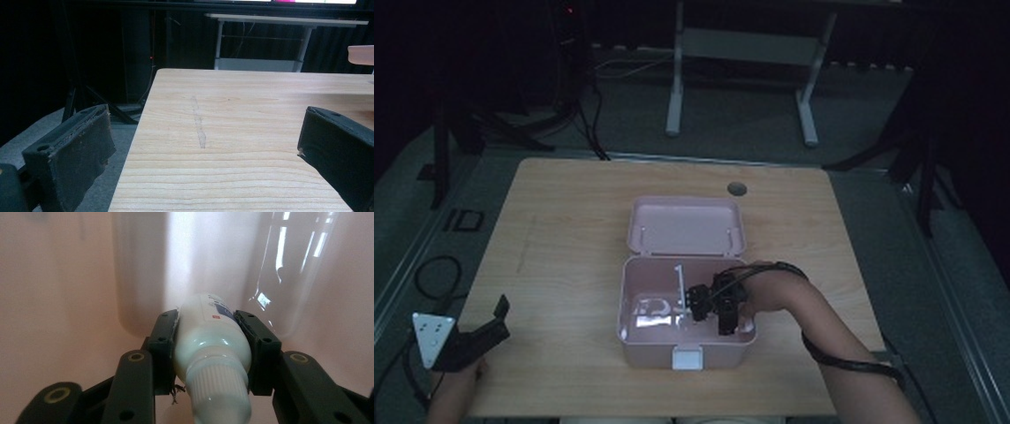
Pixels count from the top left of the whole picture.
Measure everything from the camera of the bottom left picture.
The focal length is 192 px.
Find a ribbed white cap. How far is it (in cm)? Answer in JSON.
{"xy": [218, 399], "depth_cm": 5.8}
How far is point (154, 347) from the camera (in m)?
0.077
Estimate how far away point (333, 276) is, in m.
0.134
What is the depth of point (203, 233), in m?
0.125
